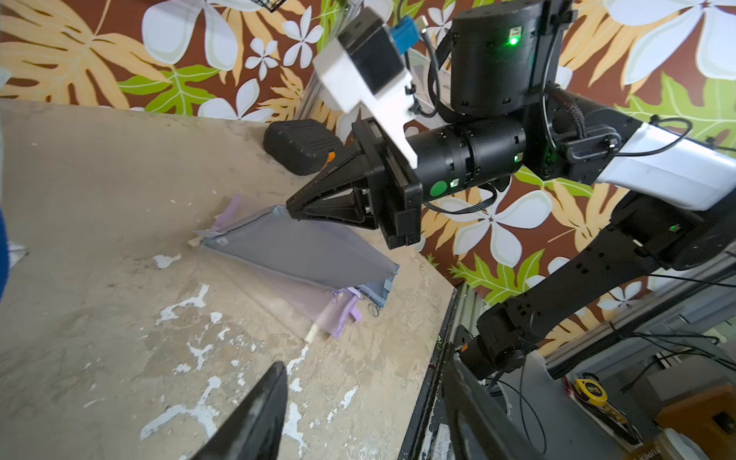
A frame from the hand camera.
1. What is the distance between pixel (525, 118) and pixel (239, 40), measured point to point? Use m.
Around 0.636 metres.
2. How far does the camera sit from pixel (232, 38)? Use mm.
Around 569 millimetres.
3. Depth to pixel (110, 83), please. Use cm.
Around 46.1 centimetres.
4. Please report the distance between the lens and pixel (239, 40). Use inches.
Around 23.0 inches.
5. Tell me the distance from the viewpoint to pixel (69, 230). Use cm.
Around 30.2 centimetres.
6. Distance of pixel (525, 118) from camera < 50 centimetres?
Yes.
